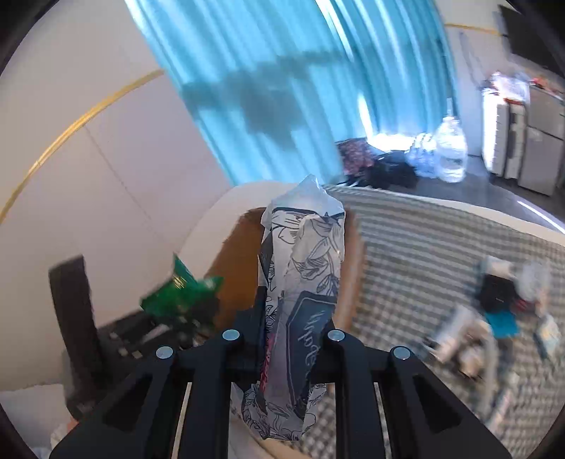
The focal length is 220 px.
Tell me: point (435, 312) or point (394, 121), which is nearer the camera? point (435, 312)
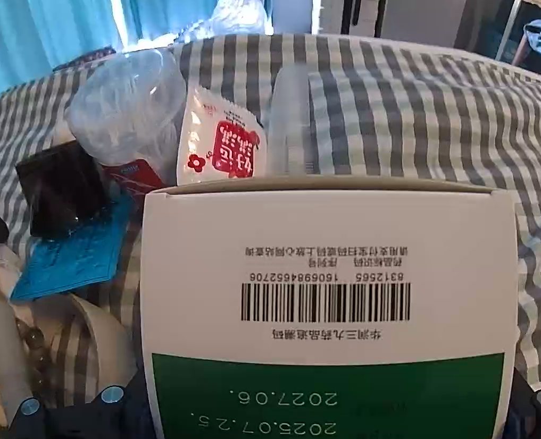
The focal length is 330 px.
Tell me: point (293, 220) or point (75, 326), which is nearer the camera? point (293, 220)
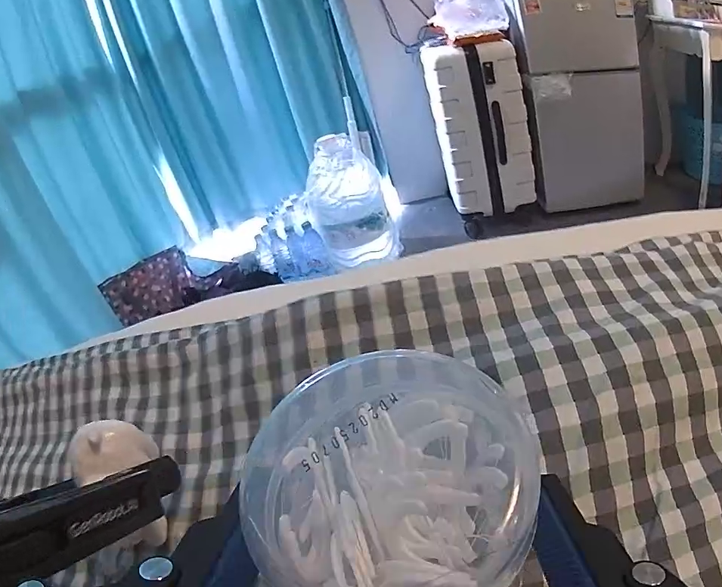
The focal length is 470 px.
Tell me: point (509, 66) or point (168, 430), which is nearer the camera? point (168, 430)
